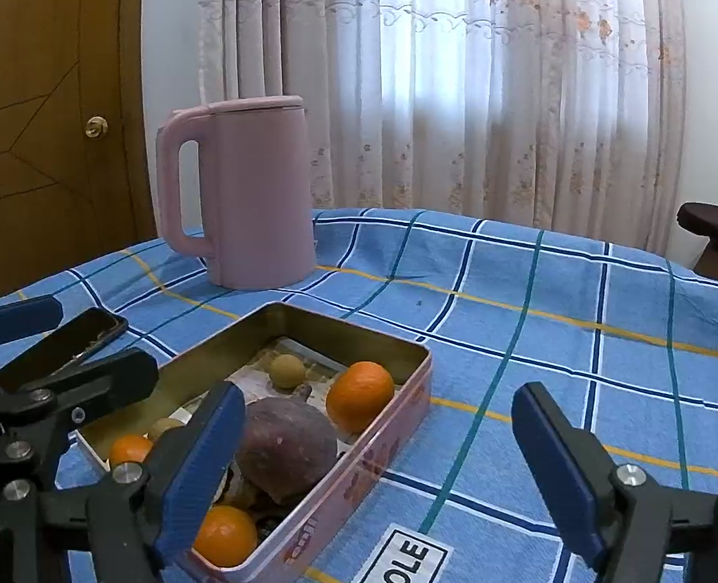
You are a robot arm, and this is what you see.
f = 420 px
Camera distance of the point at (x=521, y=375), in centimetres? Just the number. 31.6
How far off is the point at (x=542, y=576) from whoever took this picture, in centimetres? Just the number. 16.3
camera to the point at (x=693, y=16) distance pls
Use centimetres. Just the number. 142.9
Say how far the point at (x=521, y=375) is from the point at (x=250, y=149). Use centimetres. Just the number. 34.4
